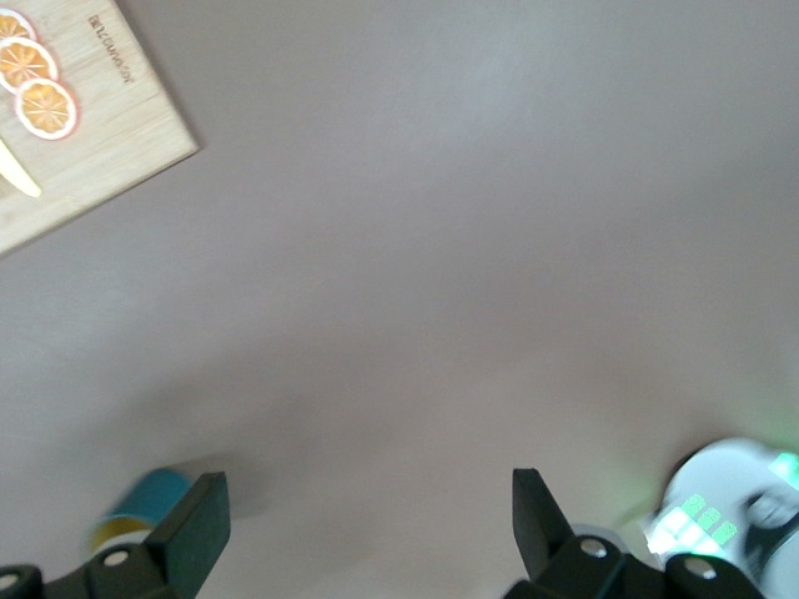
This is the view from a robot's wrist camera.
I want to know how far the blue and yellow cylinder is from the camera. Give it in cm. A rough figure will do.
~51cm.
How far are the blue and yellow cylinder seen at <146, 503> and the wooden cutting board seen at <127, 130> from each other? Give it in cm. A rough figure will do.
~40cm.
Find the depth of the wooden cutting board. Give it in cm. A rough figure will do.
~50cm.
